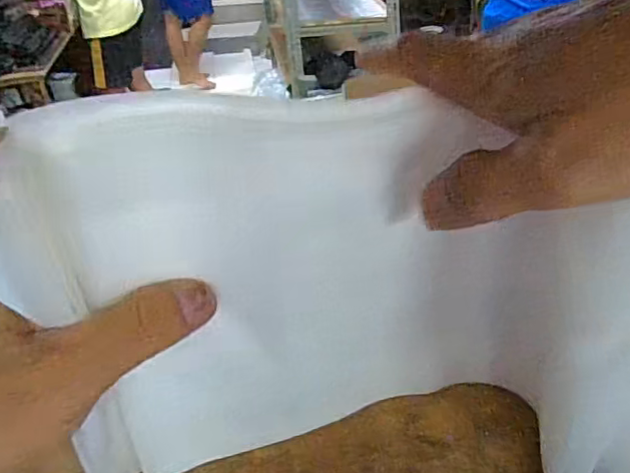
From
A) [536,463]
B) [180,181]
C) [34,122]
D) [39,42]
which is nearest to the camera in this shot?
[34,122]

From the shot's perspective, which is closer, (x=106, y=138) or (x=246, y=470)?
(x=106, y=138)

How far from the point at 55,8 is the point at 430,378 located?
2.733m

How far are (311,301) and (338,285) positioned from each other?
13mm

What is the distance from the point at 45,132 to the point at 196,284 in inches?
2.98

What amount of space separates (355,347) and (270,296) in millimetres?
59

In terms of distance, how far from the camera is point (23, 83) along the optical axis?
7.152 ft

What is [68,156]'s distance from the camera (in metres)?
0.180

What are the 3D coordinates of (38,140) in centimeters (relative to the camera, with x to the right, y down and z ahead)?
(-8.0, -2.9, 17.3)

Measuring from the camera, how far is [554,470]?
25.6 cm

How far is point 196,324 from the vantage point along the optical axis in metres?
0.222

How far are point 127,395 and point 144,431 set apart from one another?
0.023 metres

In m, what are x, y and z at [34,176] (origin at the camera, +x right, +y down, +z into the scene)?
(-0.082, -0.018, 0.175)

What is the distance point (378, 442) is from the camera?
285 millimetres

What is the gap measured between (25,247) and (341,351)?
5.51 inches

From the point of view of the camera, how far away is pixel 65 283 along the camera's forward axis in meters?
0.197

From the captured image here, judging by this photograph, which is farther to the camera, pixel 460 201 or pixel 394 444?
pixel 394 444

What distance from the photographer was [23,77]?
217.5 centimetres

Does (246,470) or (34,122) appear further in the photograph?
(246,470)

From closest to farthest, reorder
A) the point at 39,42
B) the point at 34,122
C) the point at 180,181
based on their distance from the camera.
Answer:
1. the point at 34,122
2. the point at 180,181
3. the point at 39,42

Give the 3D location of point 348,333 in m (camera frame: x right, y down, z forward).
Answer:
(0.016, 0.043, 0.261)

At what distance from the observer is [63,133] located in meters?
0.177

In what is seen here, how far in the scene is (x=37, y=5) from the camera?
2.442 meters
